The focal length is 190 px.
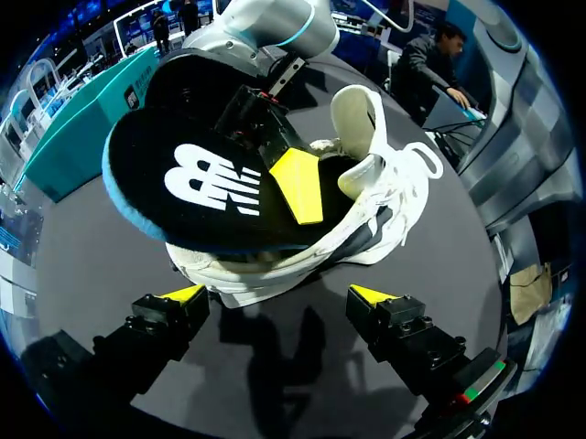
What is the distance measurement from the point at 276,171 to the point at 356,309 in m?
0.090

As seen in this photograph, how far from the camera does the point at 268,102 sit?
0.381ft

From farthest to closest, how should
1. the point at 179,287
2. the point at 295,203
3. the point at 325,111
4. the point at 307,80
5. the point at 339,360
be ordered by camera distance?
the point at 307,80 > the point at 325,111 > the point at 179,287 > the point at 339,360 > the point at 295,203

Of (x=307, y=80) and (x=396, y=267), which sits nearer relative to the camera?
(x=396, y=267)

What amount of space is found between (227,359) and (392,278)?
0.198m

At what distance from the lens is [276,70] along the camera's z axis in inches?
4.30

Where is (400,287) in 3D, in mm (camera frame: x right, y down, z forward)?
(132, 80, 188)

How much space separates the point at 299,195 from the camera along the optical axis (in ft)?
0.322

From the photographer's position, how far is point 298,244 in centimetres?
9.1

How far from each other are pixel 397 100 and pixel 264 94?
157.4cm

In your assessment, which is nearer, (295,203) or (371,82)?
(295,203)

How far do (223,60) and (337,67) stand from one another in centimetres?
54.7

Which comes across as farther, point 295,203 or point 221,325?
point 221,325

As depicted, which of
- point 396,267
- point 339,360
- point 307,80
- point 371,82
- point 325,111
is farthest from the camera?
point 371,82

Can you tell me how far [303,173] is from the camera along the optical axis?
3.94 inches

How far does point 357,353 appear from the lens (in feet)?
0.511

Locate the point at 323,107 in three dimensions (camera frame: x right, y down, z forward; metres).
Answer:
(0.070, -0.215, 0.324)

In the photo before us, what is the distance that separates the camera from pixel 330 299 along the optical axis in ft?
0.596

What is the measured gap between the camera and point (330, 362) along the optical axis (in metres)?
0.152

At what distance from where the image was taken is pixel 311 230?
0.344ft

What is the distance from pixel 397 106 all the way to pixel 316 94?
0.219m

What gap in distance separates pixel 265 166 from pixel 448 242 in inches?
11.13

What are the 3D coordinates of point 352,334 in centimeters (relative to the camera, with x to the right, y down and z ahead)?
(6.7, 11.8, 16.6)
